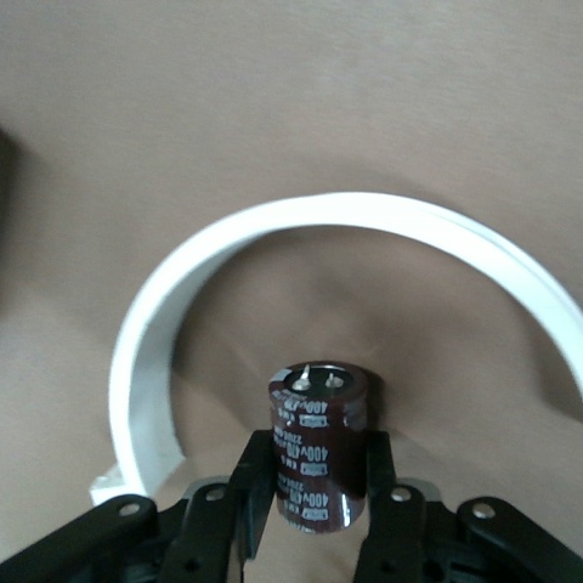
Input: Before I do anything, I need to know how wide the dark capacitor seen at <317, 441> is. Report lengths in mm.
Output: approximately 27mm
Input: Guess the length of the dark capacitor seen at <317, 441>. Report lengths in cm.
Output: approximately 5.2cm
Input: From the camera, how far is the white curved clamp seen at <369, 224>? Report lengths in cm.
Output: approximately 12.1cm
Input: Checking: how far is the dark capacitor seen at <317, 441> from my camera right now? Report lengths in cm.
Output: approximately 13.4cm
